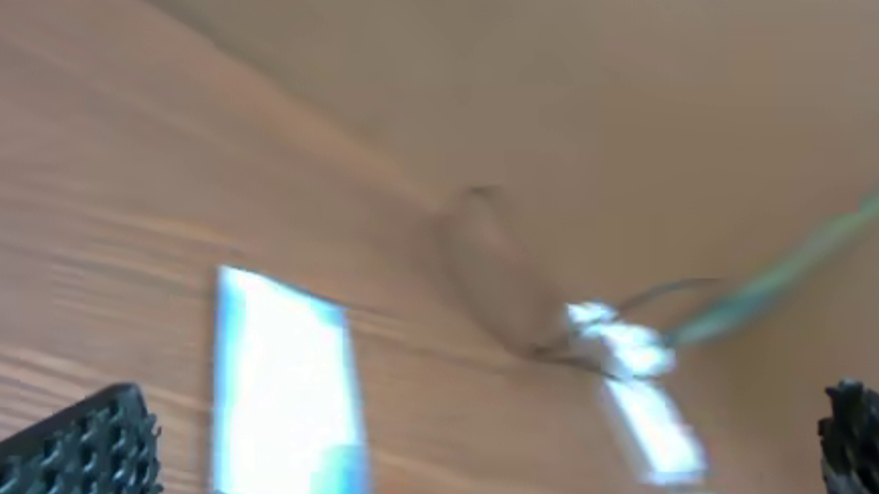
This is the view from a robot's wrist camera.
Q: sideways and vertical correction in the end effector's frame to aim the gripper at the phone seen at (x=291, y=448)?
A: 0.086 meters left; 0.175 meters down
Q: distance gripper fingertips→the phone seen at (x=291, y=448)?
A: 0.249 meters
